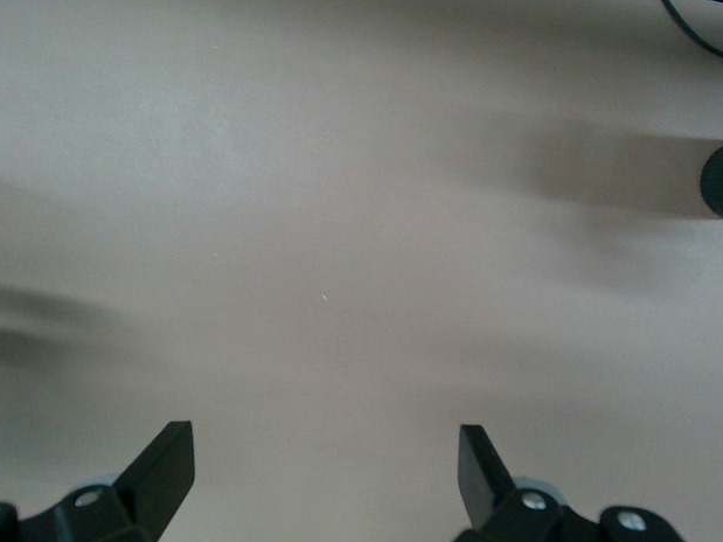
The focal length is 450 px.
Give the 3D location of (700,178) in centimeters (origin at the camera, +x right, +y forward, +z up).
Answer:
(41.9, 55.5, 11.5)

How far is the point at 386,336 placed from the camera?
1.926 feet

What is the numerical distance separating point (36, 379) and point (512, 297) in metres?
0.64

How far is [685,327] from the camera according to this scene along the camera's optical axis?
576 millimetres

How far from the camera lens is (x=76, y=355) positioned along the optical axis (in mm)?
600

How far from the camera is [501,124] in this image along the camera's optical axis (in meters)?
0.56

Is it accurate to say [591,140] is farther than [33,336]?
No

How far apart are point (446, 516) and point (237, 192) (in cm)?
51.5

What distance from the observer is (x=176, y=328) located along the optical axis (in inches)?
23.34

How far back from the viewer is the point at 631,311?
22.66 inches

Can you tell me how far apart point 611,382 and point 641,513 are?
56.4 cm

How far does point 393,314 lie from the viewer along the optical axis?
1.915ft

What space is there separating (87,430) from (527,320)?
60.9cm

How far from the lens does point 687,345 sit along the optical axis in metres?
0.58

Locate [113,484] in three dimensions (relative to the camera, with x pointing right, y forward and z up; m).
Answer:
(-0.063, 0.113, -0.054)

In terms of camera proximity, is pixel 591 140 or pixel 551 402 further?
pixel 551 402

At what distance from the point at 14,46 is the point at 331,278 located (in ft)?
1.61

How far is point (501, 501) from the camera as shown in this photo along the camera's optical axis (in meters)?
0.11

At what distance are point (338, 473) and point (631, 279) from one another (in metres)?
0.46

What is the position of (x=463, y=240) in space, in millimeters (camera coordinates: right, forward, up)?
(128, 572, 39)

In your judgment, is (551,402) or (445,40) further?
(551,402)
